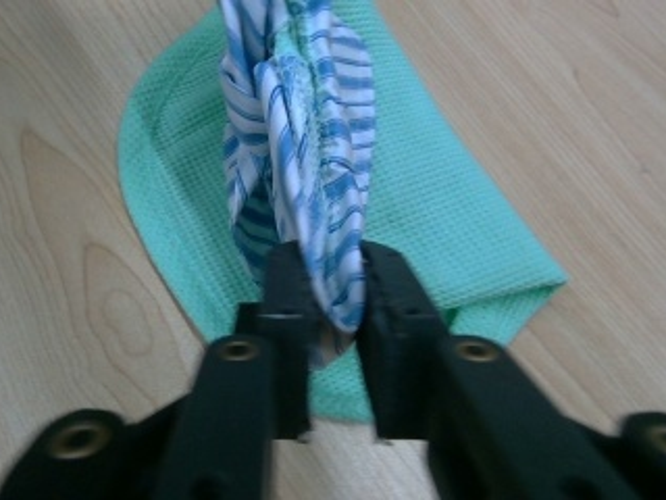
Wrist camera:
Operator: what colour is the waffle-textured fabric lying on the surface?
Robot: it's a minty green.
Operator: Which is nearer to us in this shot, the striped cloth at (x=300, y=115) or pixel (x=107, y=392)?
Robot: The striped cloth at (x=300, y=115)
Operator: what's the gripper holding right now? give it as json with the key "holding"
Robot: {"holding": "blue and white striped cloth"}
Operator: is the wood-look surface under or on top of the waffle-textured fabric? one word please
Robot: under
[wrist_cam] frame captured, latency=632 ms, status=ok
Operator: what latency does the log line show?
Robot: the log line shows a latency of 632 ms.
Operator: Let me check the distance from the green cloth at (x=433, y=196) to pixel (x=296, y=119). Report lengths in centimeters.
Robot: 9.2 cm
